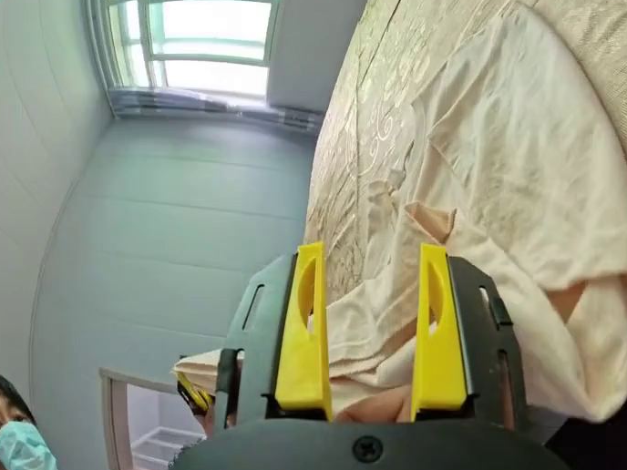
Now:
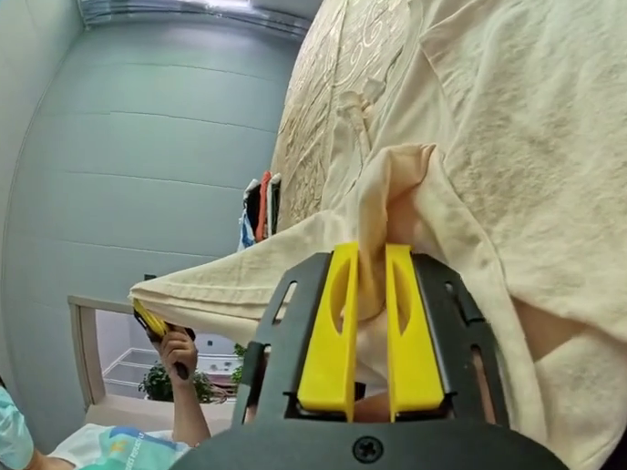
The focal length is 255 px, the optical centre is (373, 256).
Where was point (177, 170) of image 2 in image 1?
[212, 258]
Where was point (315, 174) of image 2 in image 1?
[351, 254]
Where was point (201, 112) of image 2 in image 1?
[232, 204]
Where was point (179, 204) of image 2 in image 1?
[215, 289]
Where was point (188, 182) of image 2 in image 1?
[222, 269]
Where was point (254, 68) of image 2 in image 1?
[277, 162]
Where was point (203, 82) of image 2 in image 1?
[232, 176]
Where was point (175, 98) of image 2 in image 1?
[207, 191]
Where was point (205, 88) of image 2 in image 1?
[234, 182]
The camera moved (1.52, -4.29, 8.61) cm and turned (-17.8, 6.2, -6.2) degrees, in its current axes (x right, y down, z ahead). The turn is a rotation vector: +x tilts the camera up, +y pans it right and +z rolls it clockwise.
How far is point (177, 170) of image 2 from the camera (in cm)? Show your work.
Same point in image 1: (212, 258)
Lens distortion: too large to triangulate
Estimated depth ≈ 208.9 cm
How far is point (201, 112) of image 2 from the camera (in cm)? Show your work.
Same point in image 1: (232, 204)
Lens distortion: too large to triangulate
Estimated depth ≈ 216.9 cm
